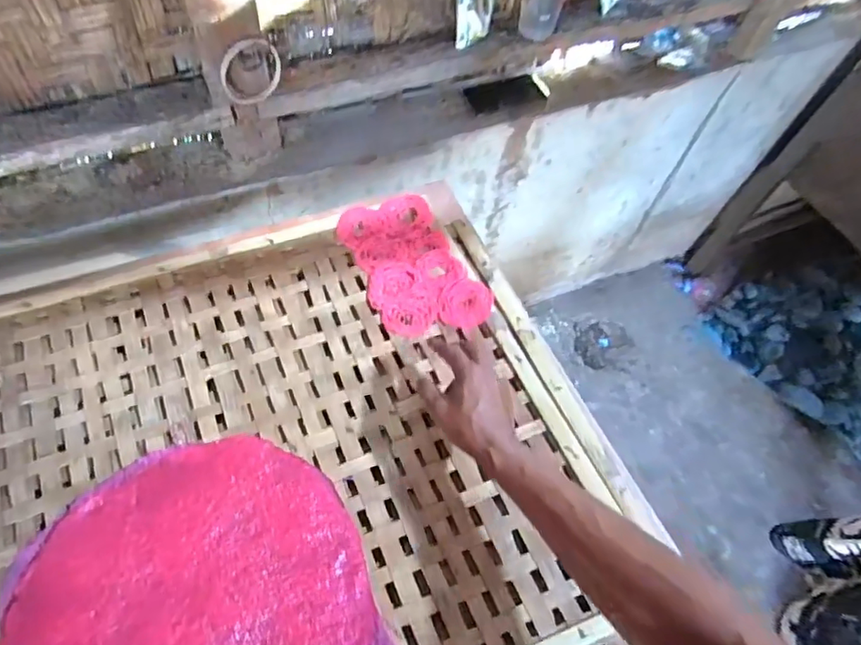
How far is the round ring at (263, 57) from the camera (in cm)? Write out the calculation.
Opposite edges: (249, 37), (249, 106)
True size: about 9.7 cm
Apparent size = 106 - 37 = 69 px
Focal length: about 550 px
Distance from the camera = focal length * true size / apparent size = 550 * 9.7 / 69 = 77.3 cm
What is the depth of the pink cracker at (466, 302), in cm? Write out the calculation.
Opposite edges: (439, 305), (493, 305)
True size: about 7.4 cm
Apparent size = 493 - 439 = 54 px
Distance from the camera = focal length * true size / apparent size = 550 * 7.4 / 54 = 75.4 cm
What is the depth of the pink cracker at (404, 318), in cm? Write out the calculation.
Opposite edges: (379, 316), (436, 316)
True size: about 7.7 cm
Apparent size = 436 - 379 = 57 px
Distance from the camera = focal length * true size / apparent size = 550 * 7.7 / 57 = 74.3 cm
